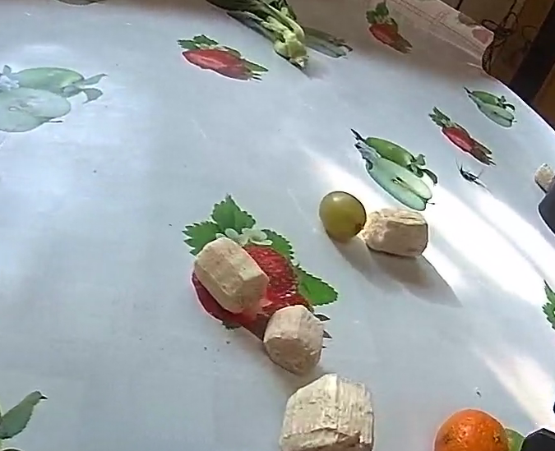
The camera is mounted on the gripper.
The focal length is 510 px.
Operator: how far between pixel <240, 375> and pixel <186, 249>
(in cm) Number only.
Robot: 7.1
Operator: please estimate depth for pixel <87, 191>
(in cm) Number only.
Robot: 24.8
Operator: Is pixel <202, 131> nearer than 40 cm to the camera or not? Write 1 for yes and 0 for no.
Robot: 1
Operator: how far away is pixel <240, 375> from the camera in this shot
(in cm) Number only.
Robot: 20.0
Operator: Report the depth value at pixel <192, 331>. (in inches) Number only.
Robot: 8.2
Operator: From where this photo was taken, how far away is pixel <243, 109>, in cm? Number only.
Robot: 37.0
